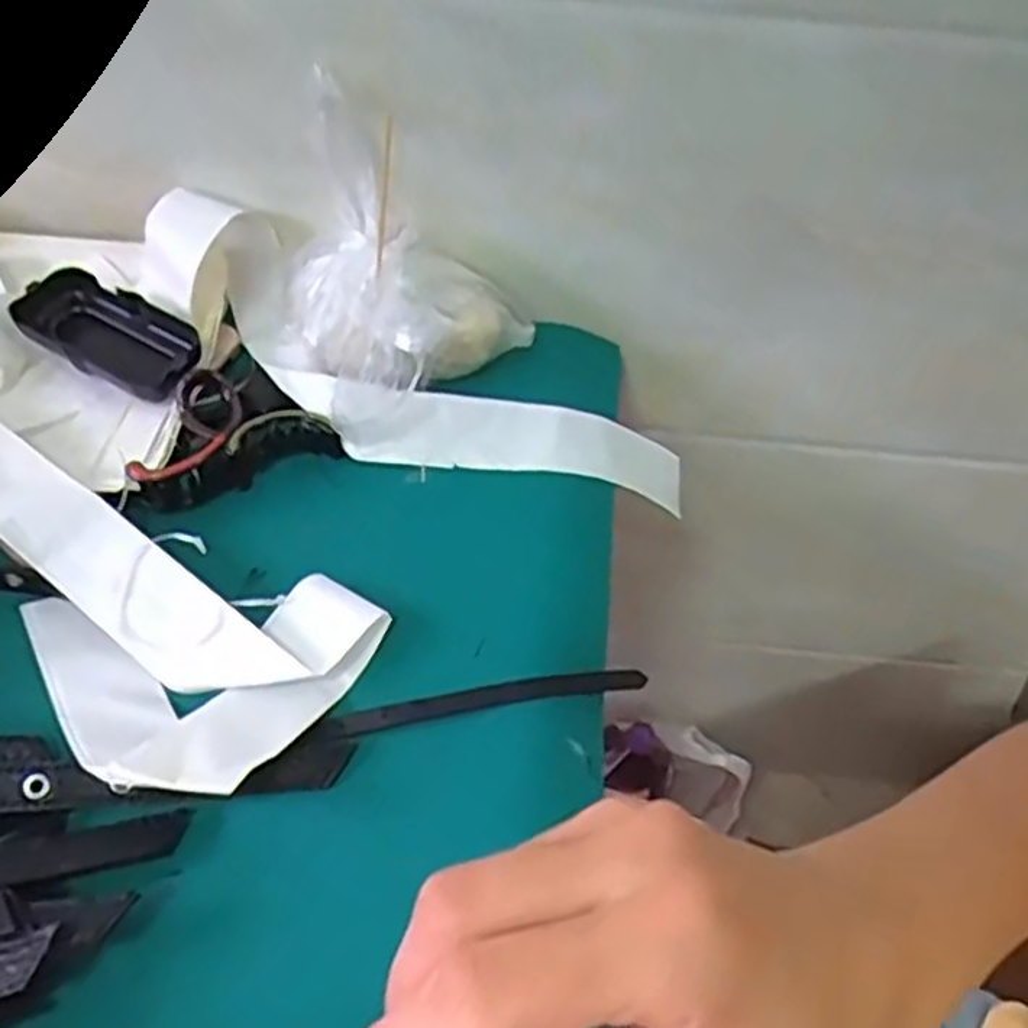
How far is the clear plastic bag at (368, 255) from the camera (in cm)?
50.7
